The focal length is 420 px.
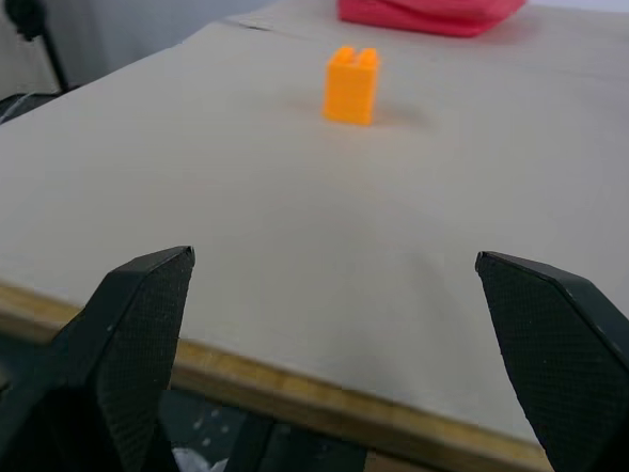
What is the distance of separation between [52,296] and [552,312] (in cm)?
15.8

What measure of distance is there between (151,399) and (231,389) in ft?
0.21

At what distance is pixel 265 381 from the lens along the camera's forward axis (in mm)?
129

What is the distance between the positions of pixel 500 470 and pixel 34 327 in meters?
0.16

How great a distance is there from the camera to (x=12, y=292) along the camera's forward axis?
0.15 meters

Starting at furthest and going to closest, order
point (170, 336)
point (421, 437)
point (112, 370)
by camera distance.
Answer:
1. point (421, 437)
2. point (170, 336)
3. point (112, 370)

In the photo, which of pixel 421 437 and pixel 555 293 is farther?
pixel 421 437

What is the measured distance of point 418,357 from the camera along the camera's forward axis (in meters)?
0.13

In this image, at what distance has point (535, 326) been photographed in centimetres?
8.0

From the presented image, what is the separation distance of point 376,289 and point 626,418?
0.09 meters

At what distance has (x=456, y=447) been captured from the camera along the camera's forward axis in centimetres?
11.7

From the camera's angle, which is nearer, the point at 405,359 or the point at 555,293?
the point at 555,293

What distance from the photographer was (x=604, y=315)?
0.223 feet

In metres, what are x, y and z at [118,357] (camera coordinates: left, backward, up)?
(0.029, -0.062, -0.018)

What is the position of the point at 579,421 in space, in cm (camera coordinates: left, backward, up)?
(-4.3, -6.9, -3.0)

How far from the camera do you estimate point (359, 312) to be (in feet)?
0.47

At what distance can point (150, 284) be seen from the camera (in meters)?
0.07

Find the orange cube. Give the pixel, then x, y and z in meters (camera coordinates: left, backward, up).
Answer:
(350, 83), at (-0.022, -0.256, 0.093)
